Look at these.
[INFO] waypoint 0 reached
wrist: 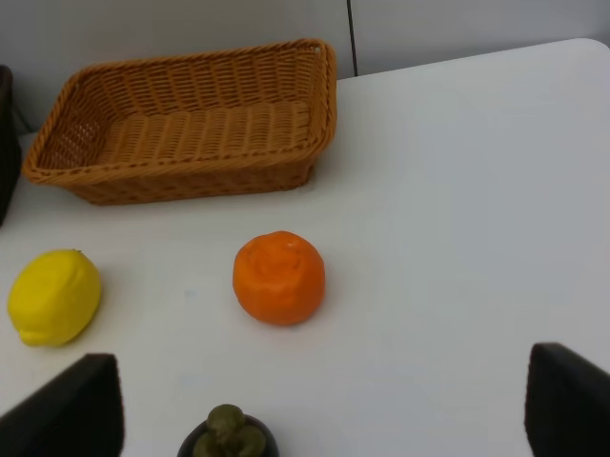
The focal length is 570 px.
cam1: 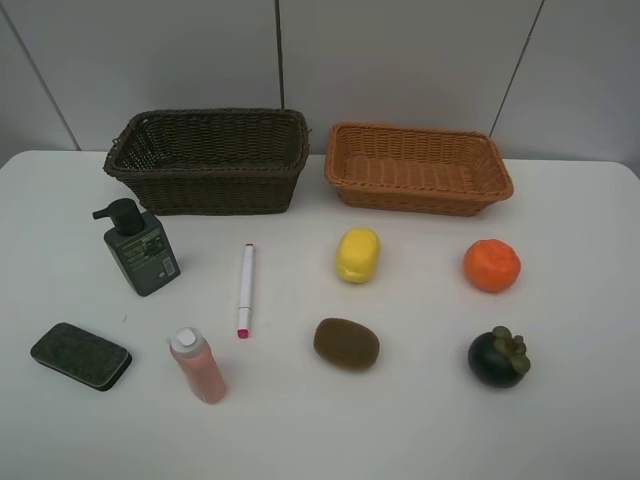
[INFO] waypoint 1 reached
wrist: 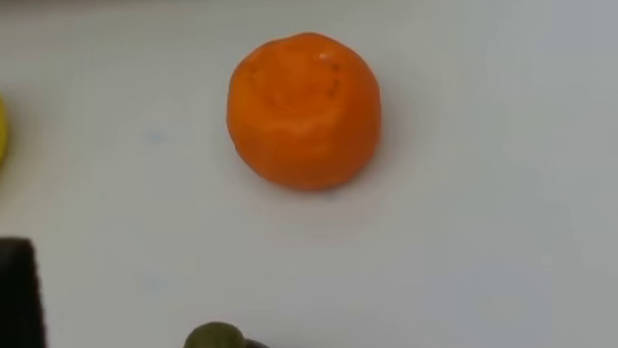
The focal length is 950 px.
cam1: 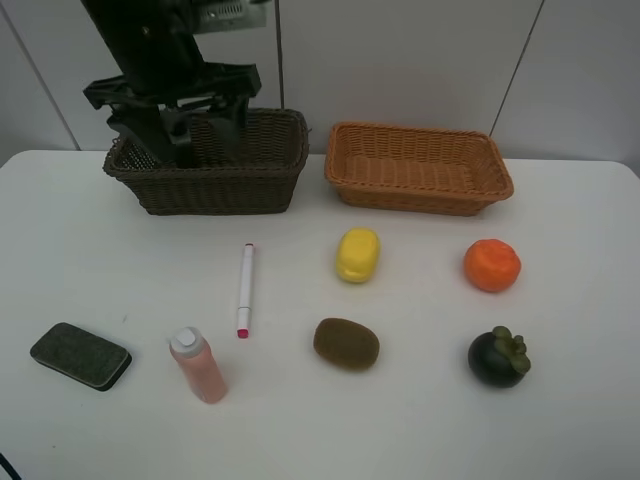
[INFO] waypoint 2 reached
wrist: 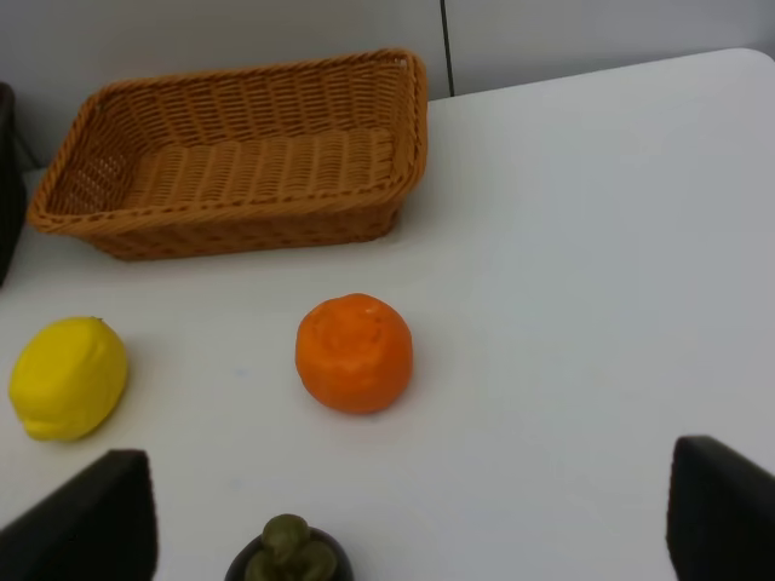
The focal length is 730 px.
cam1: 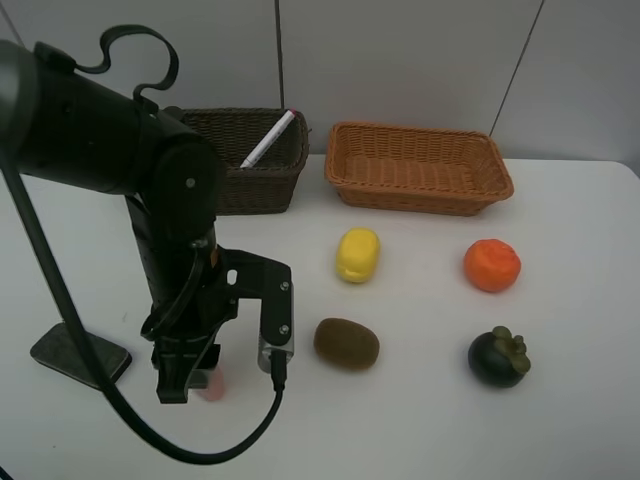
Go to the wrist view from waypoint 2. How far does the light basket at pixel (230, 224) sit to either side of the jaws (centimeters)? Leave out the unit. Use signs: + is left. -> 11.1
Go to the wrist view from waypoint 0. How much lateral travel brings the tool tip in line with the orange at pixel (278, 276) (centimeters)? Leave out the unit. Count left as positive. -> 2.1
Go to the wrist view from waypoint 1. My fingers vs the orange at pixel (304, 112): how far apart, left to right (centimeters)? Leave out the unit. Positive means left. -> 2.1
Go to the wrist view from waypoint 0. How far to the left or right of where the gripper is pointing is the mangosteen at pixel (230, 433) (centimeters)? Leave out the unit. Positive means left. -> 4.6
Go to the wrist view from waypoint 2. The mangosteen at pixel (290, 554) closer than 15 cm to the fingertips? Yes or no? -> No
